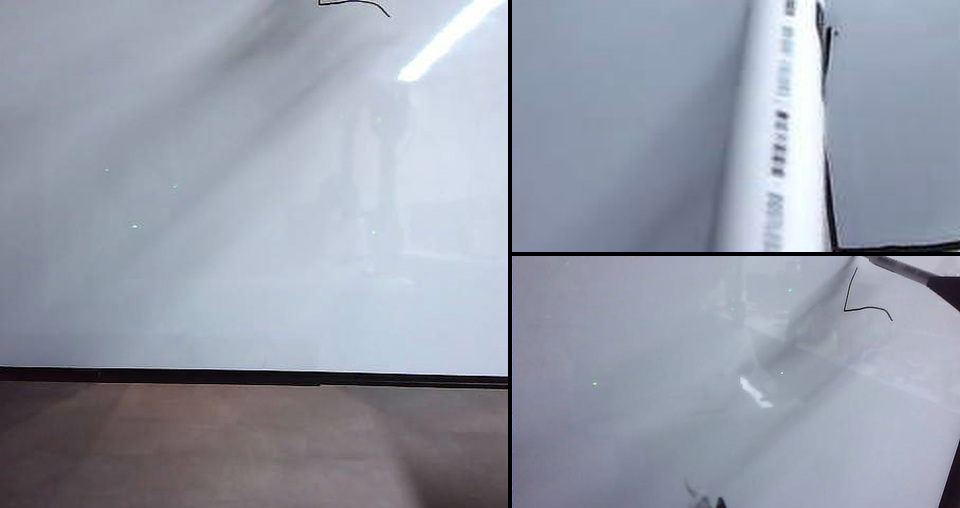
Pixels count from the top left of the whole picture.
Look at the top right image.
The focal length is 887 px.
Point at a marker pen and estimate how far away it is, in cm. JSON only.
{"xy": [767, 186], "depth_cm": 11.1}
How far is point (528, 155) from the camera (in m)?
0.21
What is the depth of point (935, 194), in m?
0.19
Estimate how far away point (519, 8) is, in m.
0.21
